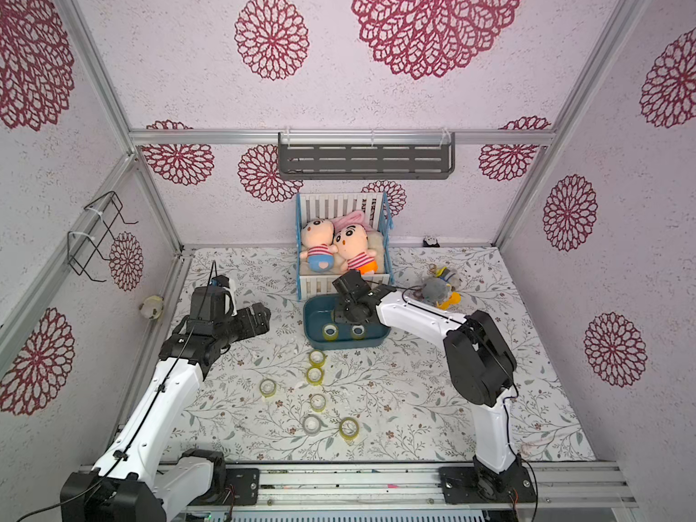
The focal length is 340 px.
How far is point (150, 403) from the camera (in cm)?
47.4
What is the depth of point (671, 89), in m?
0.659
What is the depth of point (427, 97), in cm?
89.0
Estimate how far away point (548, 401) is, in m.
0.886
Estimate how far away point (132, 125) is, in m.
0.935
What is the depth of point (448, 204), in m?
1.161
